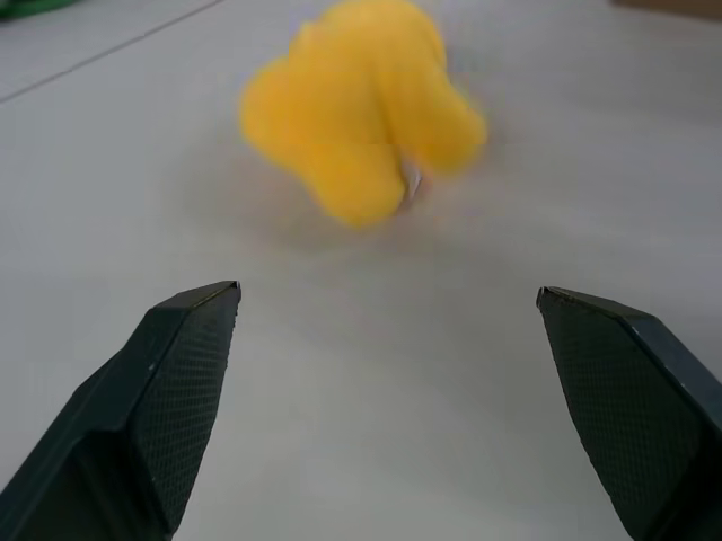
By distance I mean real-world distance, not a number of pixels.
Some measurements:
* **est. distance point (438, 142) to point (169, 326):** 143 millimeters
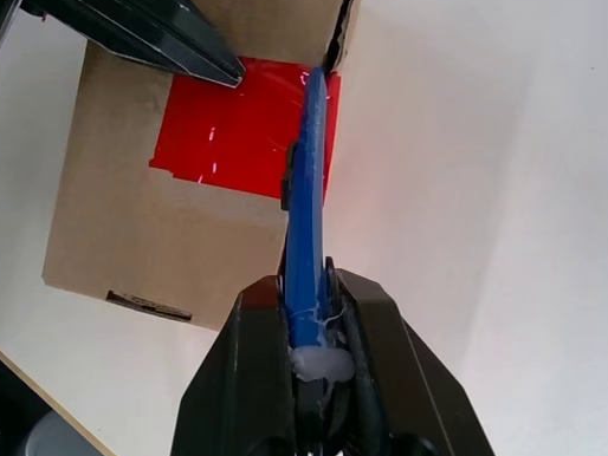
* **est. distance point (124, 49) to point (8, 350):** 176 millimeters
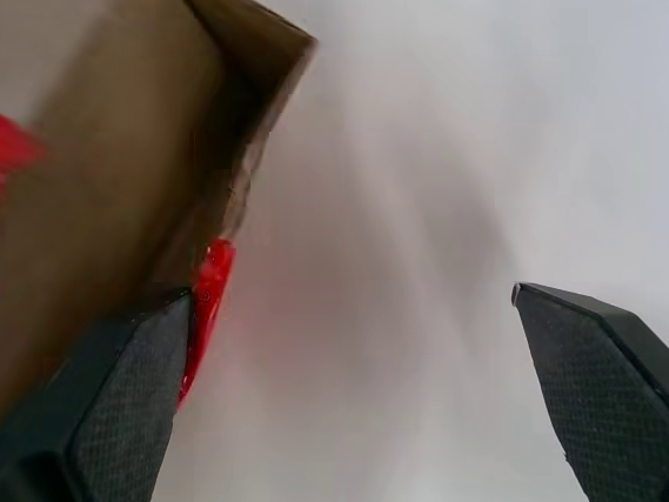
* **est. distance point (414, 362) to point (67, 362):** 86 millimeters
